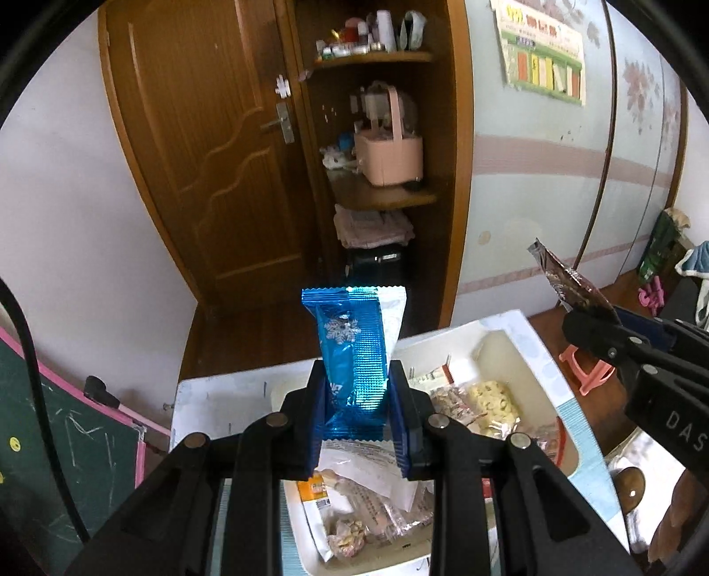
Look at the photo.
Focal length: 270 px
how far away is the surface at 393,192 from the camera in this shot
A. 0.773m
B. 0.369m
A. 0.773m
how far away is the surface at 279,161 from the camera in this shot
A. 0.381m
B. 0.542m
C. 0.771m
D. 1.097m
D. 1.097m
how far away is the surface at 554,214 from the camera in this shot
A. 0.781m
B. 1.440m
A. 0.781m
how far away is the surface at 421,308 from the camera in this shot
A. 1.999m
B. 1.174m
B. 1.174m
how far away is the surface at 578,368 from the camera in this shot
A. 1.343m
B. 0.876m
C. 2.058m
B. 0.876m
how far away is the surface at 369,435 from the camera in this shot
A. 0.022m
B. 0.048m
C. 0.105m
C. 0.105m
